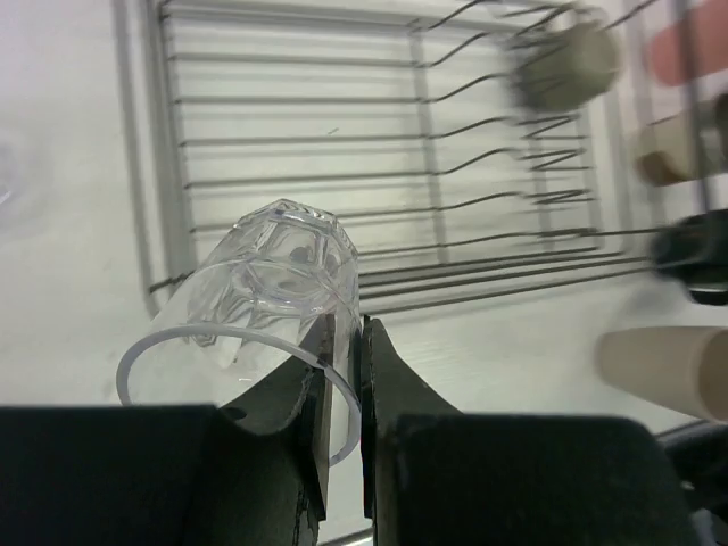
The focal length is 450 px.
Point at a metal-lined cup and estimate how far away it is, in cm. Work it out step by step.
Position in the image: (575, 65)
Endpoints: (558, 33), (583, 102)
Size in the image = sqrt((583 - 558)**2 + (102 - 33)**2) = 73 px
Real size ~ 6.3 cm
Depth = focal length * real size / size in the image = 450 * 6.3 / 73 = 38.8 cm
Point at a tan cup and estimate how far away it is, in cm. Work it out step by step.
Position in the image: (673, 366)
Endpoints: (662, 327), (662, 405)
Size in the image = 405 - 327 = 78 px
Real size ~ 6.7 cm
Depth = focal length * real size / size in the image = 450 * 6.7 / 78 = 38.7 cm
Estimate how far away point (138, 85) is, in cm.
31.5
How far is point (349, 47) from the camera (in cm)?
37.1
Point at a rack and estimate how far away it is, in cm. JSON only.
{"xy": [385, 120], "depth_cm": 37.8}
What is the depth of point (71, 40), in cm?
30.2
